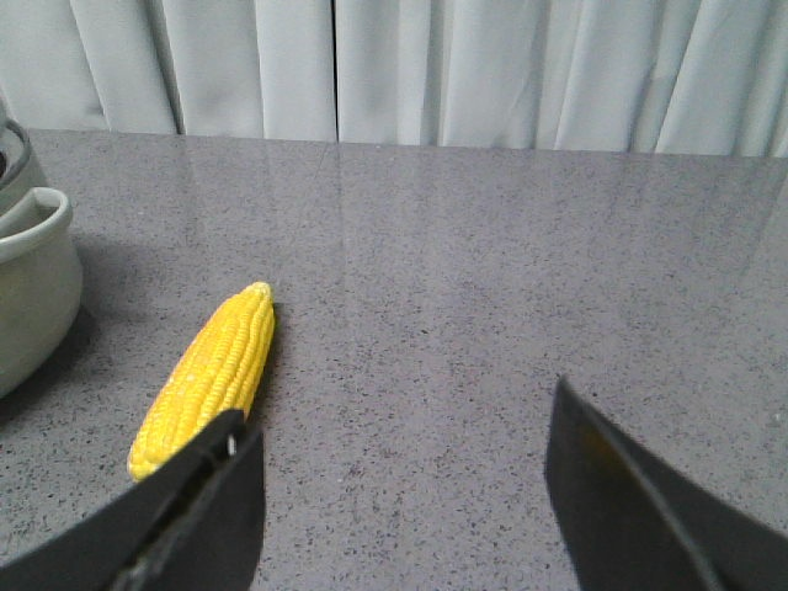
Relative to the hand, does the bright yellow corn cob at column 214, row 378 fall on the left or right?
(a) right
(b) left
b
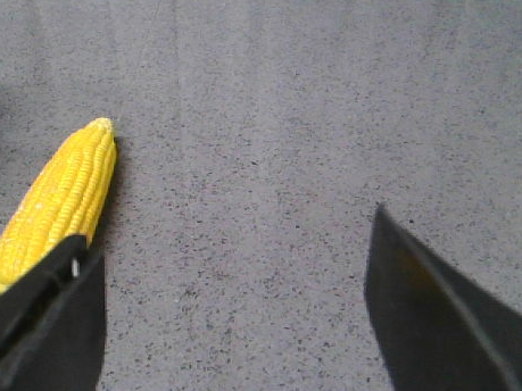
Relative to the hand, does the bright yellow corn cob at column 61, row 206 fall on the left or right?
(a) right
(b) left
b
